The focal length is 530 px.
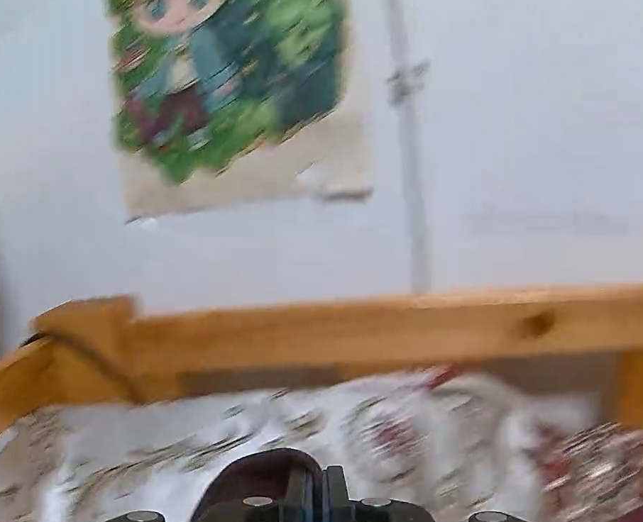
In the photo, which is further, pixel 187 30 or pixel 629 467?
pixel 187 30

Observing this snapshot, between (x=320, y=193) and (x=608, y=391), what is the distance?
328 mm

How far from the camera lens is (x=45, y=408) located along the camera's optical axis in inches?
15.96

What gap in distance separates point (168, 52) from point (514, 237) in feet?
1.26

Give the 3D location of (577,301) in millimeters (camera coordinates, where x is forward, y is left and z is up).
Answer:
(413, -216, -28)

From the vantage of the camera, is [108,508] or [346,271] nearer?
[108,508]

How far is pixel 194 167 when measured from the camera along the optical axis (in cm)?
51.3

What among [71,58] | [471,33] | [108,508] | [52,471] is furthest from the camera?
[71,58]

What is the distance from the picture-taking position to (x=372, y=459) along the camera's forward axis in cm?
34.9

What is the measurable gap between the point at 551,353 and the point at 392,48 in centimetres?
31.4

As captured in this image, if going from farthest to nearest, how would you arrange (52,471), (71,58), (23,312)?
(23,312) > (71,58) > (52,471)

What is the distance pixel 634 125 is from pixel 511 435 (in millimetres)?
320

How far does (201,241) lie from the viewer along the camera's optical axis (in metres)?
0.52

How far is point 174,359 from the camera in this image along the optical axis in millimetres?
473

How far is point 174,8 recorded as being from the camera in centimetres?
49.2

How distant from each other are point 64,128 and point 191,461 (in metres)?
0.41

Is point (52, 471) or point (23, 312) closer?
point (52, 471)

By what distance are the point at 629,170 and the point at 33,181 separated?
633mm

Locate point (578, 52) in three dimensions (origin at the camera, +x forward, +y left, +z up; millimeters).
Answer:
(440, -241, 209)

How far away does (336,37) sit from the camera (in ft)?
1.55

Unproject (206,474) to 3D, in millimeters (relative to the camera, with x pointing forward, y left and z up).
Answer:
(310, 74, -133)

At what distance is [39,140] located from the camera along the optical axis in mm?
539

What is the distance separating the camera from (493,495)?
35.2 cm
